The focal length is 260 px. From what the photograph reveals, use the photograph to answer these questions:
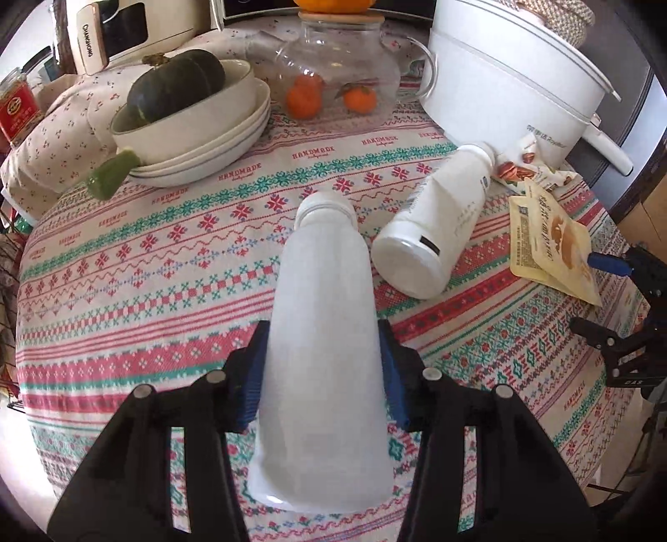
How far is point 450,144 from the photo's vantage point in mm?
240

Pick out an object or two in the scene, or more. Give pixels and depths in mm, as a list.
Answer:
- frosted white bottle (321, 355): 84 mm

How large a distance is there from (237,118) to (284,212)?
0.09 m

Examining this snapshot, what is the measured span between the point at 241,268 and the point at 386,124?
21.8 centimetres

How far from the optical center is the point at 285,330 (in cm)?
9.2

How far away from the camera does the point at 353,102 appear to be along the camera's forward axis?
242 millimetres

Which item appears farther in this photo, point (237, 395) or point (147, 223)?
point (147, 223)

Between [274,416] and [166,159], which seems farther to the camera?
[166,159]

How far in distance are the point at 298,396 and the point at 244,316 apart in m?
0.09

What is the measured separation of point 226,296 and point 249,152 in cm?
14.4

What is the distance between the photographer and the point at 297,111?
0.780ft

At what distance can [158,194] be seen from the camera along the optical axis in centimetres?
20.1

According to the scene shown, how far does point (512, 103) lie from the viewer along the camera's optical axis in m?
0.15

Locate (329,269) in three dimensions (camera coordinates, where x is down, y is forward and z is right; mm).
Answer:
(3, 97, 2)

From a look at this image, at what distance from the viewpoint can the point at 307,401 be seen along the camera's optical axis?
0.08 metres

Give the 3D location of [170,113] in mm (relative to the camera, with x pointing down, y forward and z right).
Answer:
(-121, 155, -124)

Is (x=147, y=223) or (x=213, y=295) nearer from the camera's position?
(x=213, y=295)

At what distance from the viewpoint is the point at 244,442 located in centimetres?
11.4
